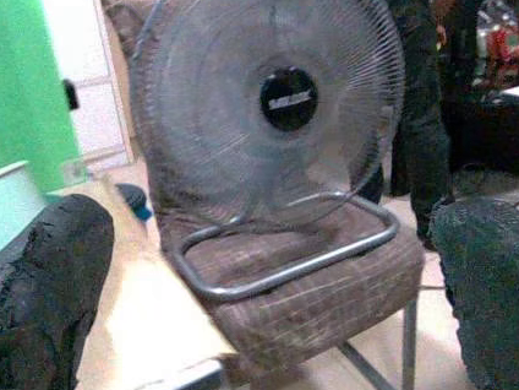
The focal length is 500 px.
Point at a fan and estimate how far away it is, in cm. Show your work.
Location: (268, 66)
Edge pixels: (132, 89), (401, 92)
Size in pixels = √((401 - 132)² + (92 - 89)²) = 269 px
Physical size ≈ 41.1 cm
Depth = focal length × physical size / size in pixels = 500 × 41.1 / 269 = 76.4 cm
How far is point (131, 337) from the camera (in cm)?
31.0
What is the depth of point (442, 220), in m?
0.095
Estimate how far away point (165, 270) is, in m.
0.374
